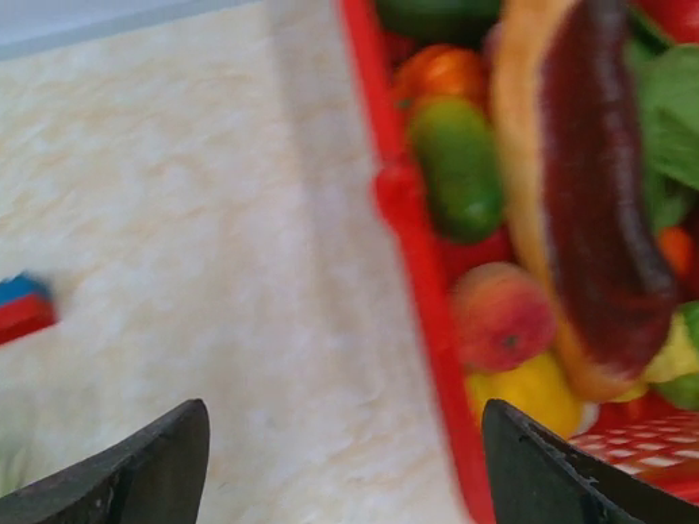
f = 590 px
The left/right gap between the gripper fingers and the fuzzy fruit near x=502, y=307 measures eight centimetres right.
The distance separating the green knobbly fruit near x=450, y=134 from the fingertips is twenty-three centimetres.
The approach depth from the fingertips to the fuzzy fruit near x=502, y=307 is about fourteen centimetres.
